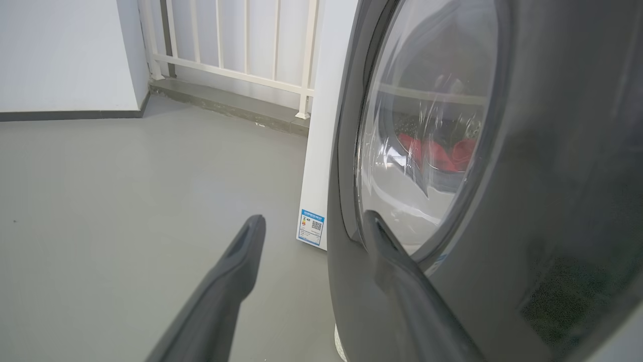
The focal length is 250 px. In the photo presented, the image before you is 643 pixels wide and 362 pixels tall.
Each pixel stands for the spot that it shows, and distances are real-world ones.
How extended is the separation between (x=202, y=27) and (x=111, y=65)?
440mm

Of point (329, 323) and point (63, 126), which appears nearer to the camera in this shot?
point (329, 323)

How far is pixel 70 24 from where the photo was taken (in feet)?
3.070

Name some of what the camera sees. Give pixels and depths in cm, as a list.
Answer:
- white railing (247, 46): 116.1 cm
- small blue label (312, 227): 63.1 cm

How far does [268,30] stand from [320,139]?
34.19 inches

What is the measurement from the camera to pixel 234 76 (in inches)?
49.22

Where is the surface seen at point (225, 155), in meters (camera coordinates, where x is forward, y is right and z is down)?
(1.021, -0.393, -0.083)

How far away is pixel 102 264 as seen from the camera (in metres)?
0.529

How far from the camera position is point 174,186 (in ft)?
2.630

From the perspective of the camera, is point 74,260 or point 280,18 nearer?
point 74,260

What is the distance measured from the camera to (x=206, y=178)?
0.864 meters

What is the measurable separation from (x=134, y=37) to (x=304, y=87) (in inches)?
33.52

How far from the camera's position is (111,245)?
0.576 m

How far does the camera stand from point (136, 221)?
2.140ft

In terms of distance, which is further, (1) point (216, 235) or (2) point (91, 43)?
(2) point (91, 43)

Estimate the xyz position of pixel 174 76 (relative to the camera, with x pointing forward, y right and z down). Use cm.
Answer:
(142.5, -85.5, -58.2)

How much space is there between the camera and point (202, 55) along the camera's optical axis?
1.260 metres

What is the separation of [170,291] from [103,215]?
0.335 m
